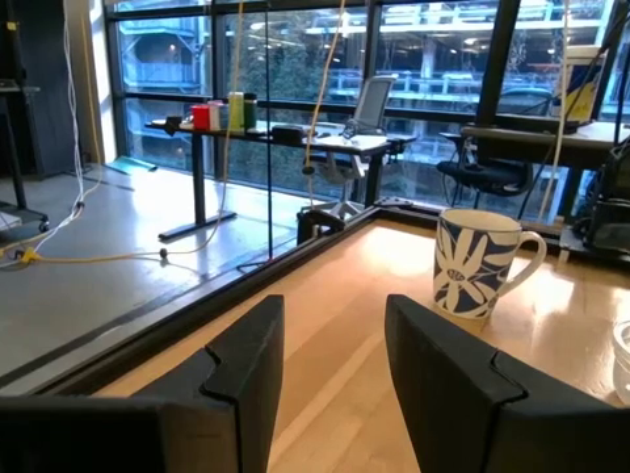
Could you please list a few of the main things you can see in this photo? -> Mug, gripper fingers, tables, chairs, windows, cables
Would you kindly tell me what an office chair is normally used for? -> It is normally used for sitting at a desk while working.
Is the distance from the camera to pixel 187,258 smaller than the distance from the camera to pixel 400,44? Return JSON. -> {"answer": true}
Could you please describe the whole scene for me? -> Two black gripper fingers point over a wooden tabletop, where a mug with a dark blue and white flower pattern stands on the right. Behind it is a room with desks, office chairs and hanging cables. Large windows along the back look out onto greenery and a building.
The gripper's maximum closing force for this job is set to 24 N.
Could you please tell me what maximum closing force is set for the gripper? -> 24 N
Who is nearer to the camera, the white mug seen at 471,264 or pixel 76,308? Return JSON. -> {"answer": "white mug seen at 471,264"}
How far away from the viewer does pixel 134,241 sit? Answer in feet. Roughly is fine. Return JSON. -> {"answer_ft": 9}
